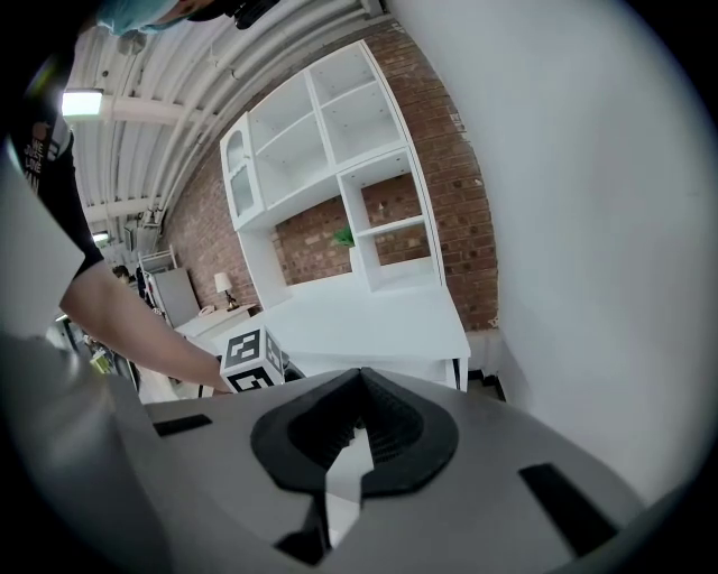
Are the camera and the spot at (285,241) separated by more than 60 cm? Answer: yes
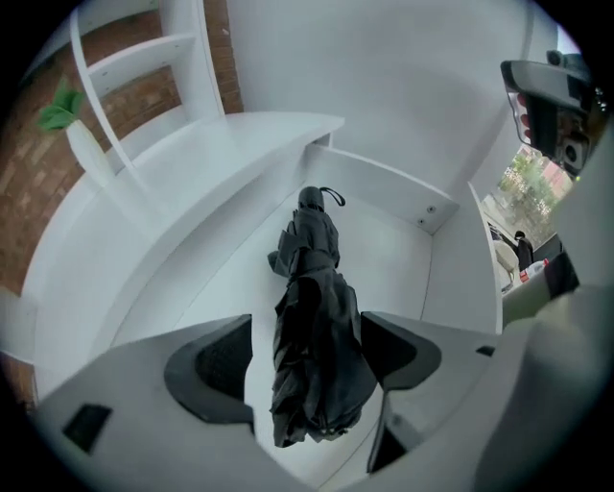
Are the camera and the spot at (264,343) separated by more than 30 cm? Answer: no
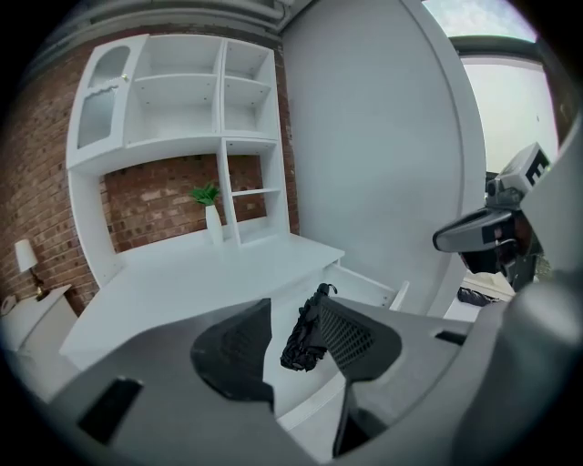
Are the camera and the spot at (190,279) separated by more than 80 cm? Answer: no
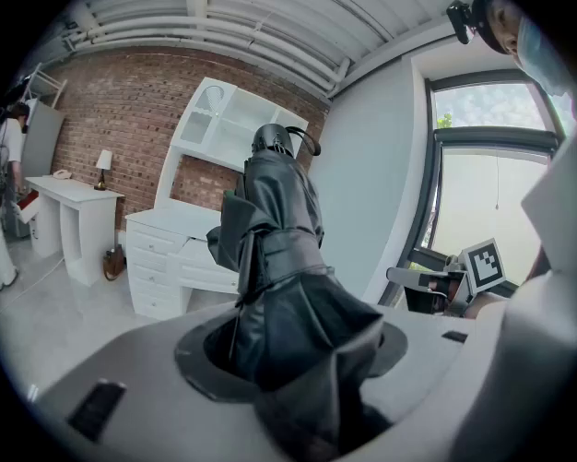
Are the camera and the spot at (354,117) separated by more than 200 cm? Answer: no
